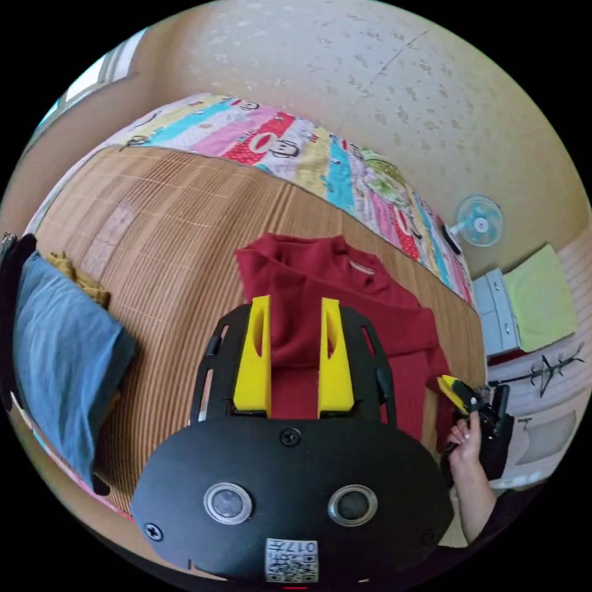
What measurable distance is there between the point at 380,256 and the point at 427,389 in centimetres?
43.4

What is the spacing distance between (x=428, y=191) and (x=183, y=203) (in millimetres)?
1525

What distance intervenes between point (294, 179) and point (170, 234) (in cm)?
37.0

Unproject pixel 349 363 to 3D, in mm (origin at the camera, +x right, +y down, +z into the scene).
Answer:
(24, 29, 77)

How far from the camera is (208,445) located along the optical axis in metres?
0.040

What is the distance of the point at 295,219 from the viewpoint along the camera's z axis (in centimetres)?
38.2

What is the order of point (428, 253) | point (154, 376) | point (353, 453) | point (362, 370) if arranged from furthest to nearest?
point (428, 253) → point (154, 376) → point (362, 370) → point (353, 453)

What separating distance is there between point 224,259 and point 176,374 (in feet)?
0.661

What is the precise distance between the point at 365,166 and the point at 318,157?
376 mm

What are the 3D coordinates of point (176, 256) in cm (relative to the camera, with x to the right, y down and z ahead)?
(-21.4, -7.7, 25.1)

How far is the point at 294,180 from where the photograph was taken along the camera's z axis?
435mm

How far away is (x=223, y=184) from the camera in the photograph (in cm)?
33.5

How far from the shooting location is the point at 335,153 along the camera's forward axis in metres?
0.655

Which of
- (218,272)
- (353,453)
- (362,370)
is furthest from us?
(218,272)

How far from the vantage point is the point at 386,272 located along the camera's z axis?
1.452ft

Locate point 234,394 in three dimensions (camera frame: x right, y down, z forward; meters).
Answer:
(-0.027, 0.039, 0.063)

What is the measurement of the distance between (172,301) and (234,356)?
0.737ft

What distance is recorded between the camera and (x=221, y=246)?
0.946 ft

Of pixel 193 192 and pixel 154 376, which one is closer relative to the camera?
pixel 154 376

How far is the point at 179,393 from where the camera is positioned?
19.3cm

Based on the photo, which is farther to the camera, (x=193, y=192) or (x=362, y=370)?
(x=193, y=192)

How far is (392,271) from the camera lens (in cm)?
49.3
